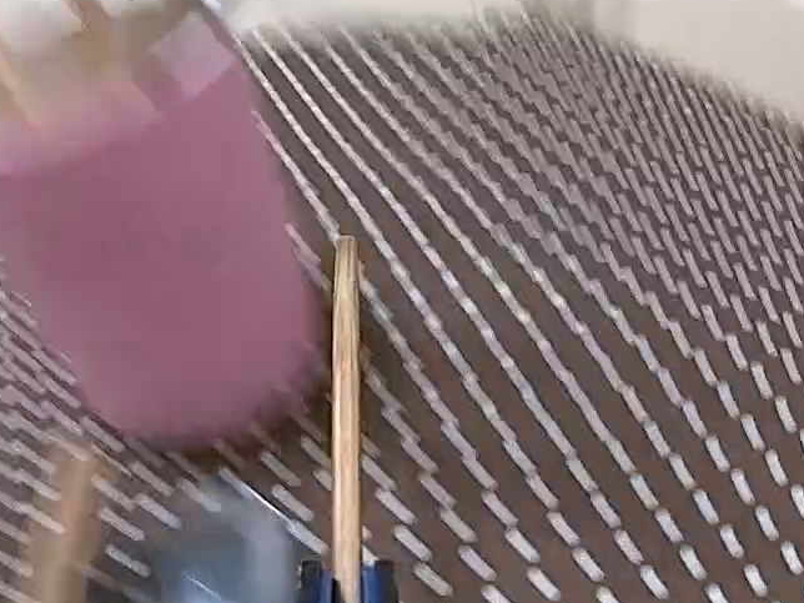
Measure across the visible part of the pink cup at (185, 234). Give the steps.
Physical span ≈ 6.7 cm
Opposite edges: (27, 301), (286, 192)
Span in the image = √((286 - 27)² + (301 - 192)²) = 281 px
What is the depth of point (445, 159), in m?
0.275
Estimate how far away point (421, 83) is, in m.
0.315
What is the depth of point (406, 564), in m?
0.179
